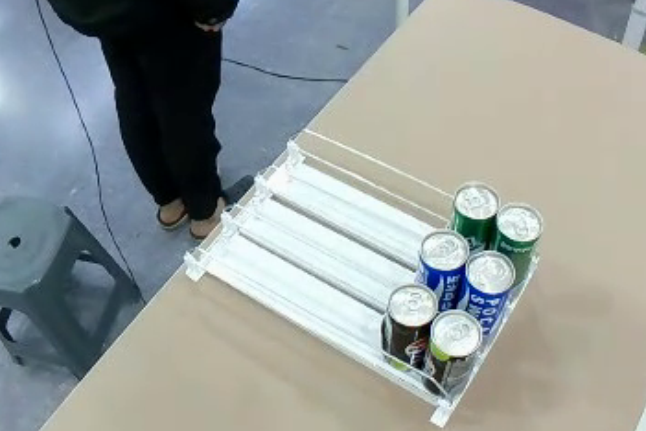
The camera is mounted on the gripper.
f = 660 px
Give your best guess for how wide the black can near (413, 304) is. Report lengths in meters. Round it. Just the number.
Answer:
0.05
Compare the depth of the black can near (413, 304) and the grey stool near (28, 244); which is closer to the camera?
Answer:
black can
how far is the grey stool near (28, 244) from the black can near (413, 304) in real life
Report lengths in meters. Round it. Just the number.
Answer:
1.14
